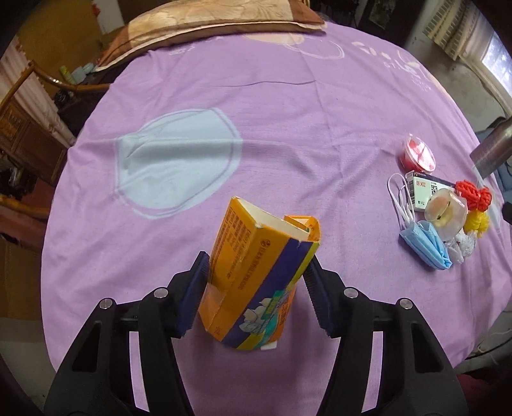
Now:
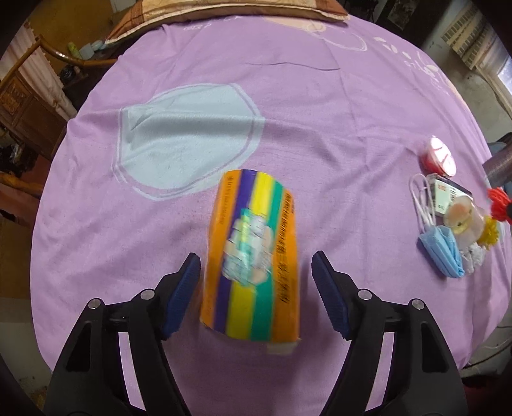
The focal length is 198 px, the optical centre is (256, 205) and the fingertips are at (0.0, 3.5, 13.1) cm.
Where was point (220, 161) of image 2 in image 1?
[205, 181]
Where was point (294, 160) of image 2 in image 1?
[272, 175]
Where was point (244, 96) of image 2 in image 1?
[224, 119]
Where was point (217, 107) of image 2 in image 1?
[201, 131]
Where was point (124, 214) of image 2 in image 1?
[126, 232]
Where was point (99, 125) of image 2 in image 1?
[97, 153]
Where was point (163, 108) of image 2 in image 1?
[153, 136]
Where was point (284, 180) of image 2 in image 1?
[263, 193]
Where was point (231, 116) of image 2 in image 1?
[213, 140]
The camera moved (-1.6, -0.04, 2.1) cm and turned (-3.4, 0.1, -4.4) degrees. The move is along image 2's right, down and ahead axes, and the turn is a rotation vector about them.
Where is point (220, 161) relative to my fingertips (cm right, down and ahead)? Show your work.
In image 1: (205, 181)
Lens distortion: small
Corrected for the turn = (205, 181) rotated by (3.4, -0.1, 4.4) degrees = (207, 165)
Disparity in x = 207 - 220 = -13 px
Pixels from centre = 207 - 256 = -49 px
Depth = (focal length × move right - pixels from centre × move ahead) / disparity = (198 × (-1.6) - (-49) × 2.1) / (-13) = (-316.8 - (-102.9)) / (-13) = -213.9 / (-13) = 16.5 cm
Right of the camera ≈ -3.2 cm
Down from the camera ≈ -3.8 cm
Offset = (right, down, depth) - fingertips = (-3.2, -3.8, 16.5) - (0.0, 3.5, 13.1) = (-3.2, -7.3, 3.4) cm
If I closed now, would that point be between the fingertips? no
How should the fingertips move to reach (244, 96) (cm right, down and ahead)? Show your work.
In image 1: (224, 119)
Lens distortion: large, but it mostly cancels out here
Corrected for the turn = (224, 119) rotated by (3.4, -0.1, 4.4) degrees = (230, 102)
Disparity in x = 230 - 244 = -14 px
Pixels from centre = 230 - 256 = -26 px
Depth = (focal length × move right - pixels from centre × move ahead) / disparity = (198 × (-1.6) - (-26) × 2.1) / (-14) = (-316.8 - (-54.6)) / (-14) = -262.2 / (-14) = 18.7 cm
Right of the camera ≈ -1.4 cm
Down from the camera ≈ -11.6 cm
Offset = (right, down, depth) - fingertips = (-1.4, -11.6, 18.7) - (0.0, 3.5, 13.1) = (-1.4, -15.1, 5.6) cm
If I closed now, would that point be between the fingertips? no
